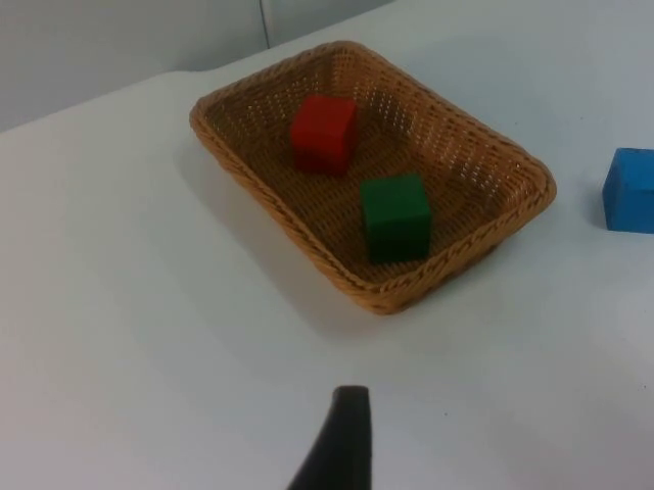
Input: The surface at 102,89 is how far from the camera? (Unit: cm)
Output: approx. 71 centimeters
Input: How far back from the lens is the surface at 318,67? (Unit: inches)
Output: approx. 24 inches
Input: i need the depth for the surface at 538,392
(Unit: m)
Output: approx. 0.44 meters
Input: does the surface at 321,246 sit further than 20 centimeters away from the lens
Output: yep
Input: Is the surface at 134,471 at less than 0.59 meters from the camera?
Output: yep
